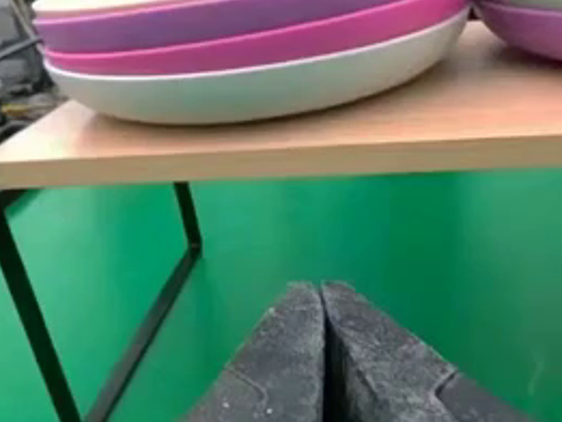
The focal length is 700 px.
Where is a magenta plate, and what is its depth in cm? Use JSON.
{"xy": [345, 33], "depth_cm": 25.7}
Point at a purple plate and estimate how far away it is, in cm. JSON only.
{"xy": [216, 18], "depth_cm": 24.7}
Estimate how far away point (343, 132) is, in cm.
26.3
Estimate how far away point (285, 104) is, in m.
0.268
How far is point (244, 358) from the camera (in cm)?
7.9
